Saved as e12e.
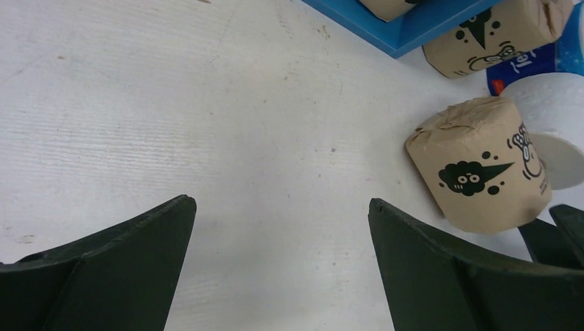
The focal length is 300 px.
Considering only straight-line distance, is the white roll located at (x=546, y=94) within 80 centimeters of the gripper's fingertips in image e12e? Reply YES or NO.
YES
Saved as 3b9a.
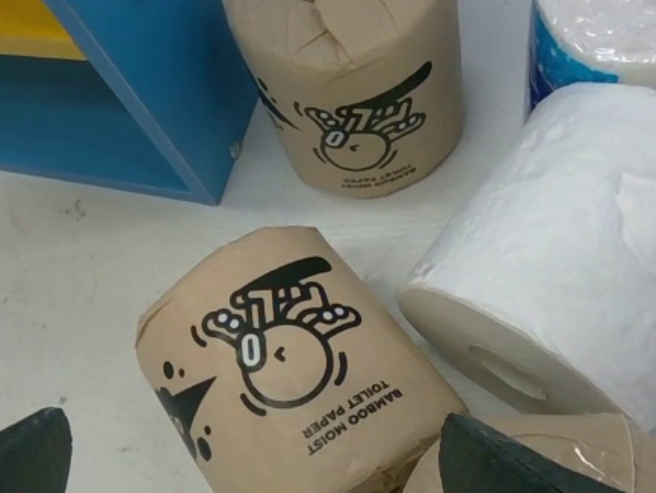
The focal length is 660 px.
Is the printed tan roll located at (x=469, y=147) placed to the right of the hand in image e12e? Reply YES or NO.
YES
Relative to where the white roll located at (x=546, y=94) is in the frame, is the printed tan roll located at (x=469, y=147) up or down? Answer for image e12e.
down
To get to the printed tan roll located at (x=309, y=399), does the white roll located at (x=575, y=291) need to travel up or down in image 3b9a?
down
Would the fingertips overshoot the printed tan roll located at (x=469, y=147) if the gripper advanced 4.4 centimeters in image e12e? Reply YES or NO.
NO
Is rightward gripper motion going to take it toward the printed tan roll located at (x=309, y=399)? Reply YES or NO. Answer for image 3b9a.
YES
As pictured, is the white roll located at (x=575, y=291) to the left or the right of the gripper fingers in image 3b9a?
right
